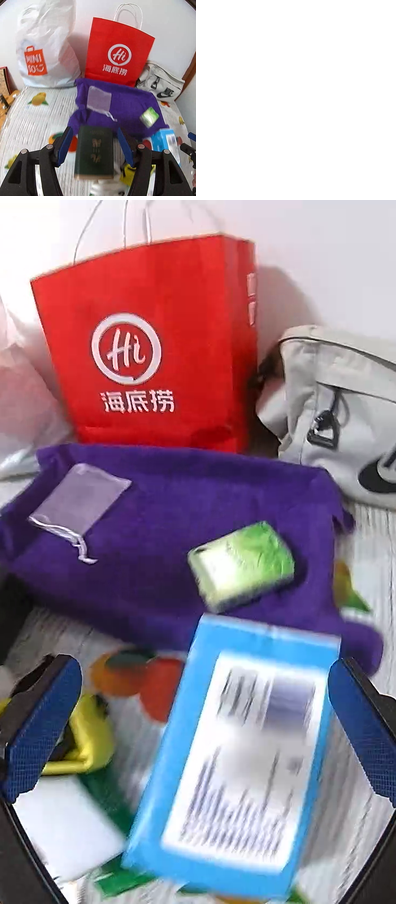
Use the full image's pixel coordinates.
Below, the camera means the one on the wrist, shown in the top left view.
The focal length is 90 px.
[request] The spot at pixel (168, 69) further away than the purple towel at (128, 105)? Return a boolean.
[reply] true
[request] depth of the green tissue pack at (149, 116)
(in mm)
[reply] 300
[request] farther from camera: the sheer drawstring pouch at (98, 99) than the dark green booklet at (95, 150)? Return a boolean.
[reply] true
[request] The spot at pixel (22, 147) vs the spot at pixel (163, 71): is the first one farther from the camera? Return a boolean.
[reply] false
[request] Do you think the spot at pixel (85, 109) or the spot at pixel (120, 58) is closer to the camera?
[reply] spot at pixel (85, 109)
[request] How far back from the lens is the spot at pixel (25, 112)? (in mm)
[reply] 239
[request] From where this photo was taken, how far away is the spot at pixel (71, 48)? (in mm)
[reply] 270
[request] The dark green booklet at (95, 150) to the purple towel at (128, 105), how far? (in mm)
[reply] 241
